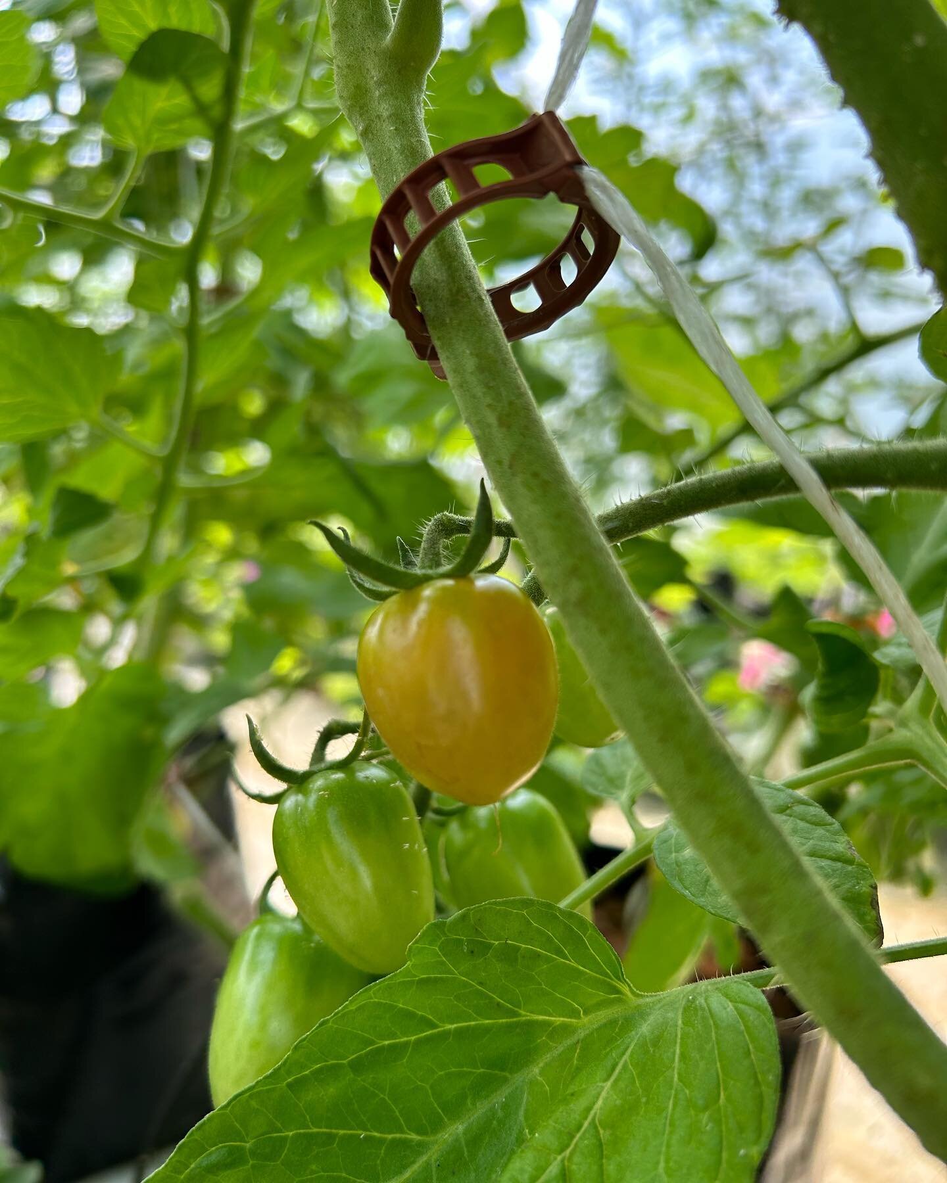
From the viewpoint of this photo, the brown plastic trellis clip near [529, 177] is 16 cm away.
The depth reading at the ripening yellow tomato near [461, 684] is 17 cm.
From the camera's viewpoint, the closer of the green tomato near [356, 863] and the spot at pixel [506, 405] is the spot at pixel [506, 405].
